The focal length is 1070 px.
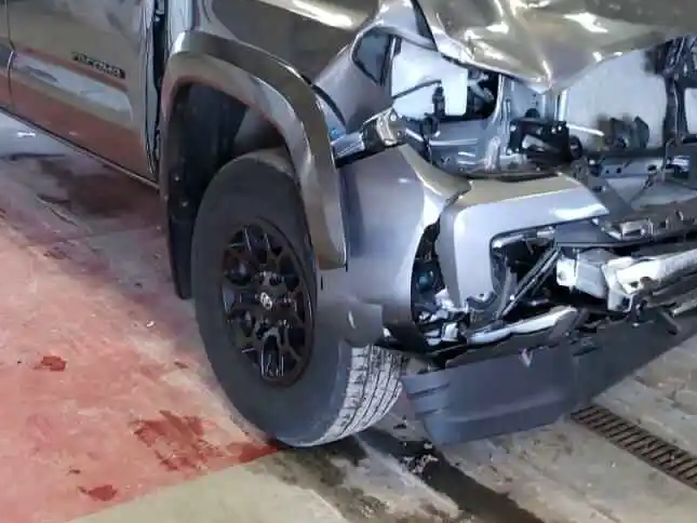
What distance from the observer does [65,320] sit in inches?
145

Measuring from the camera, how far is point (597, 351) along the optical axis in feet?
8.48

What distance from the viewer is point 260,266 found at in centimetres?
274

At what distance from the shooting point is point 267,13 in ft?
8.33

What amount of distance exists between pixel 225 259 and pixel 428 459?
76 cm

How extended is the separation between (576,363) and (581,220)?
42 centimetres

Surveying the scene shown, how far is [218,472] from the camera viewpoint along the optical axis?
2791 millimetres

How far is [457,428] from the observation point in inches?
97.4

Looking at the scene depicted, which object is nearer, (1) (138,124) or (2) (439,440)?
(2) (439,440)

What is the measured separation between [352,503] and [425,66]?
1084 millimetres

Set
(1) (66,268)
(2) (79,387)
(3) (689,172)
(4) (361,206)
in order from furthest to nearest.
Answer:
(1) (66,268) > (2) (79,387) > (3) (689,172) > (4) (361,206)

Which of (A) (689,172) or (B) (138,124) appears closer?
(A) (689,172)

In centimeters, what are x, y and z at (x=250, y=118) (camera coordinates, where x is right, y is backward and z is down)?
(-26, -279, -38)

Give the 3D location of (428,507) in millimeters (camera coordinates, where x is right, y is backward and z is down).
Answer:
(197, -2666, 598)

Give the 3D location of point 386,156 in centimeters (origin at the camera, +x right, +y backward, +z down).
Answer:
(8, -224, -22)

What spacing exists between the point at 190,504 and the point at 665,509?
45.9 inches

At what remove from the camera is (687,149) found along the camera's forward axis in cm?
274

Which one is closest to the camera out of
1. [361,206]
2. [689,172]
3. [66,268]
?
[361,206]

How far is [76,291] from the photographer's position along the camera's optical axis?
392 centimetres

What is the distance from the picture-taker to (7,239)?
4424 millimetres

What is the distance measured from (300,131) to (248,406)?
2.88ft

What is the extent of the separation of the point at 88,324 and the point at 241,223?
113 cm
